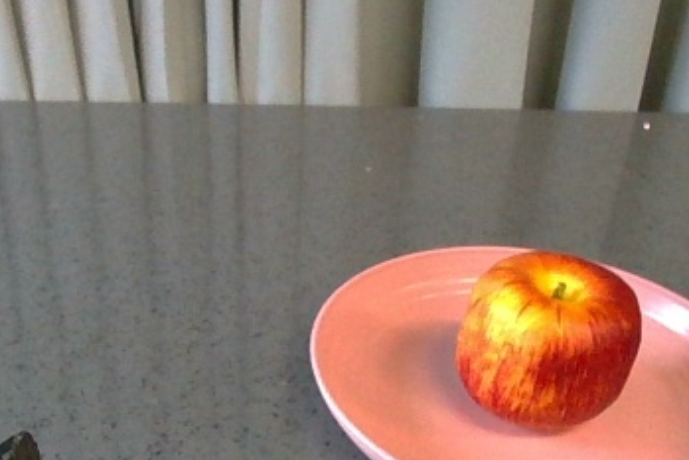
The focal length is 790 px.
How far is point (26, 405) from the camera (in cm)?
34.8
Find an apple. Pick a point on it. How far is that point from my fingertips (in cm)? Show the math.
Where the fingertips would meet: pixel (358, 444), depth ≈ 10.2 cm
Apple: pixel (551, 326), depth ≈ 29.3 cm
Ahead = object depth - fingertip depth = 29.3 - 10.2 = 19.1 cm
Right of the fingertips ≈ 8.9 cm
Down from the fingertips ≈ -0.3 cm
Total distance = √(ahead² + right² + down²) = √(19.1² + 8.9² + (-0.3)²) = 21.1 cm
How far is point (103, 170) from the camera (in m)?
0.592
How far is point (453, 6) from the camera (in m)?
0.689
